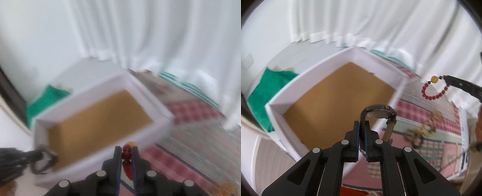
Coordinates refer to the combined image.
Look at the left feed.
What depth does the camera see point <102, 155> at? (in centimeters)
about 28.5 centimeters
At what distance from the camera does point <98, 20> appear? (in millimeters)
about 669 millimeters
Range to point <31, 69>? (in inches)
about 30.4 inches
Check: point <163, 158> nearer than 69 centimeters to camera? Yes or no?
yes
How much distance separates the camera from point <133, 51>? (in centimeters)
about 61.5 centimeters
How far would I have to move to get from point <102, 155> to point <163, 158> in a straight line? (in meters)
about 0.193 meters
